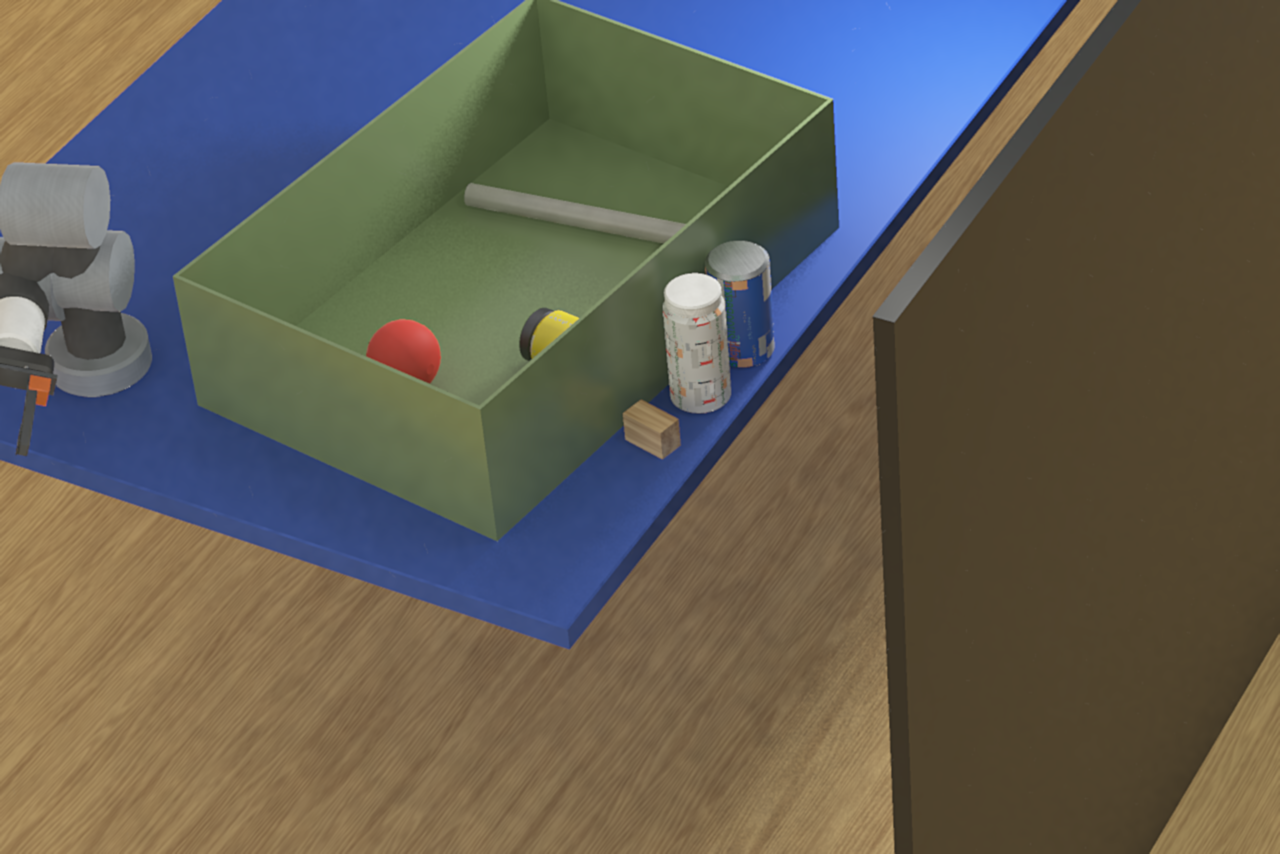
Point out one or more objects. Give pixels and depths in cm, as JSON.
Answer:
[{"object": "block", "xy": [651, 429], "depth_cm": 367.6}]

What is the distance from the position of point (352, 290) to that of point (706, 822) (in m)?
0.80

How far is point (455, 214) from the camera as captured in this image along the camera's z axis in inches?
158.65

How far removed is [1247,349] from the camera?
3.99m

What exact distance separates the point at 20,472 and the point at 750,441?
0.97 m

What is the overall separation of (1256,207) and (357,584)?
1.34 metres

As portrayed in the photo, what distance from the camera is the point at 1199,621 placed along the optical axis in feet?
13.50

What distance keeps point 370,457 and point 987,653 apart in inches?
25.86

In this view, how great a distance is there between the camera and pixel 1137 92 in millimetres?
3428

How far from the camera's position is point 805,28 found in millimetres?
4264

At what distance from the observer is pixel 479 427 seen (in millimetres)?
3522

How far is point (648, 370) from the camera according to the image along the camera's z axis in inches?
147.17

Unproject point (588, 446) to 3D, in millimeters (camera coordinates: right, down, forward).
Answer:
(-52, 20, 3693)

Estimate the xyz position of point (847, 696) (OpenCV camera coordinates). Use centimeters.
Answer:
(25.1, 32.6, 442.2)

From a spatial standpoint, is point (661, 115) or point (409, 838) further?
point (409, 838)

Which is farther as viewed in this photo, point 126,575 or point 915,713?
point 126,575

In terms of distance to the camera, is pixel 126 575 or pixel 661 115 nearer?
pixel 661 115

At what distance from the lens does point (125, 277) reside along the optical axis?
3794 mm
